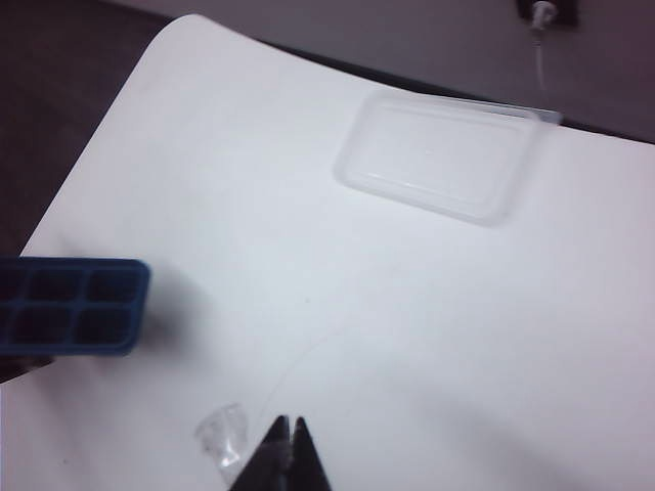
From the lens, the tray located at <71, 305> is about 29 centimeters away.
Between the surface at <433, 122> and the surface at <233, 102>, the one lying at greater depth is the surface at <233, 102>.
The photo places the surface at <151, 458> at a depth of 31 centimeters.
Relative to the camera, the surface at <601, 196> sits at a depth of 23 centimeters.
The direct distance between the surface at <50, 429> and the tray located at <71, 305> works out to 14 centimeters.
The photo places the surface at <50, 429> at a depth of 36 centimeters.
